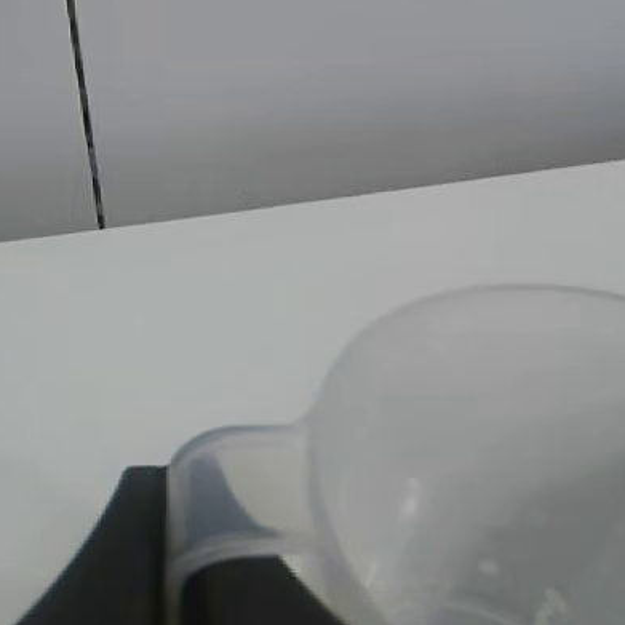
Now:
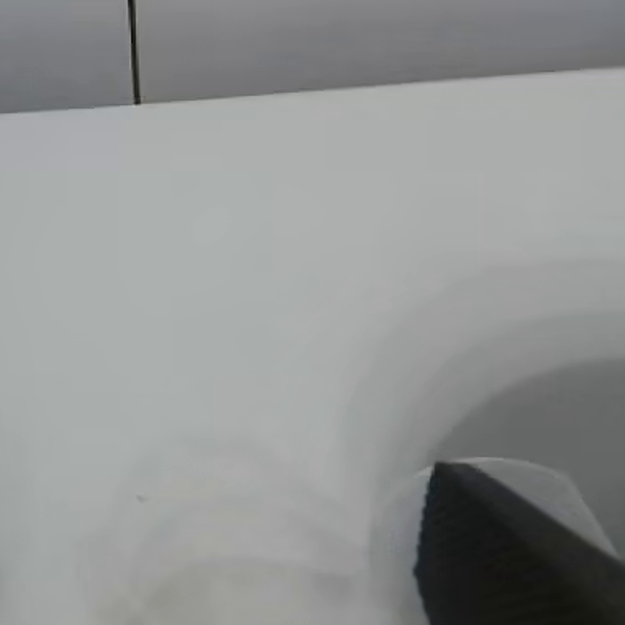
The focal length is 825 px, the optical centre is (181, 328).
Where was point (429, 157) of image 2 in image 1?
[416, 264]
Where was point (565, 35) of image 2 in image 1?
[538, 151]
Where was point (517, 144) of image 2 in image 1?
[507, 246]
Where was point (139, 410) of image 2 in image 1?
hidden
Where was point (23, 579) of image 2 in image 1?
out of view
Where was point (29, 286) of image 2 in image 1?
out of view
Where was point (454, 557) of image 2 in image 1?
on the gripper
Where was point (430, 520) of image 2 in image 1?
on the gripper
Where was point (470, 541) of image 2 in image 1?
on the gripper
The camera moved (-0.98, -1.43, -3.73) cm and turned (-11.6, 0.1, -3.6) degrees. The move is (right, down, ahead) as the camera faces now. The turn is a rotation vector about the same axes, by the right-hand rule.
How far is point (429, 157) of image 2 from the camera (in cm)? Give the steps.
Same point in image 1: (416, 264)
Lens distortion: small
With the camera's turn undone = (416, 264) rotated by (11.6, -0.1, 3.6) degrees = (432, 107)
Disparity in y = 107 − 157 = -50 px
Pixels from centre = 107 − 328 = -221 px
Depth = (focal length × move down − pixels from centre × move ahead) ÷ disparity = (825 × (-1.43) − (-221) × (-3.73)) ÷ (-50) = (-1179.75 − 824.33) ÷ (-50) = -2004.08 ÷ (-50) = 40.1 cm
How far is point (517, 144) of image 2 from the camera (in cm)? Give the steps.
Same point in image 1: (507, 246)
Lens distortion: small
With the camera's turn undone = (507, 246) rotated by (11.6, -0.1, 3.6) degrees = (528, 94)
Disparity in y = 94 − 144 = -50 px
Pixels from centre = 94 − 328 = -234 px
Depth = (focal length × move down − pixels from centre × move ahead) ÷ disparity = (825 × (-1.43) − (-234) × (-3.73)) ÷ (-50) = (-1179.75 − 872.82) ÷ (-50) = -2052.57 ÷ (-50) = 41.1 cm
